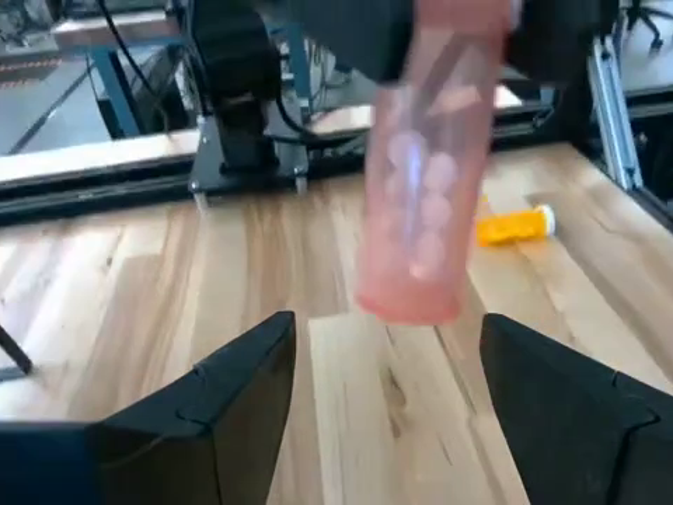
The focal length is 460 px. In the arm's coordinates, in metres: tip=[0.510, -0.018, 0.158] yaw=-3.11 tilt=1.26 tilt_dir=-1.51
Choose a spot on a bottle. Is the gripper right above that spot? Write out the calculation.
Bottle: pixel (422, 183)
Spot straight below the gripper: (398, 335)
Gap right in the picture ≈ 0.006 m
Gap up in the picture ≈ 0.001 m
Picture right, in the arm's axes = (cos(yaw), sin(yaw)) = (cos(-3.11), sin(-3.11)) = (-1.000, -0.032)
Picture up, in the arm's axes = (-sin(yaw), cos(yaw)) = (0.032, -1.000)
Move = gap right × picture right + gap up × picture up = 0.006 × (-1.000, -0.032) + 0.001 × (0.032, -1.000) = (-0.006, -0.001) m
New position = tip + move = (0.510, -0.018) + (-0.006, -0.001) = (0.504, -0.019) m
Distance to move = √((-0.006)² + (-0.001)²) = 0.006 m
Lined up (within 0.02 m)? 0.006 < 0.02, so yes
